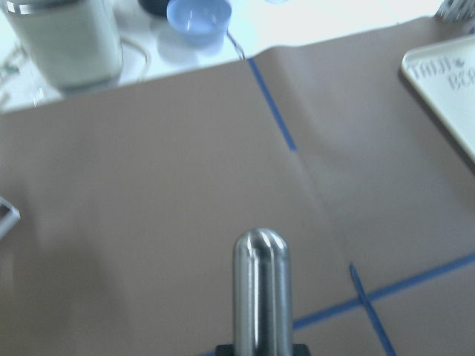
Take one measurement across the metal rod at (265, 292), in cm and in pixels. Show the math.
True size ≈ 2.2 cm
Edge pixels: (234, 292), (290, 292)
Size in pixels = 290 - 234 = 56 px
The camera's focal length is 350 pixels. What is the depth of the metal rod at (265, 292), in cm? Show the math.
Depth = focal length · true size / size in pixels = 350 · 2.2 / 56 = 13.8 cm
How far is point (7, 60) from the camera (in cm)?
65.7
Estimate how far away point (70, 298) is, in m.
0.390
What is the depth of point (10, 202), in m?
0.451
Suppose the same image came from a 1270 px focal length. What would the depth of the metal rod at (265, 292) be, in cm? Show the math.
Depth = focal length · true size / size in pixels = 1270 · 2.2 / 56 = 49.9 cm
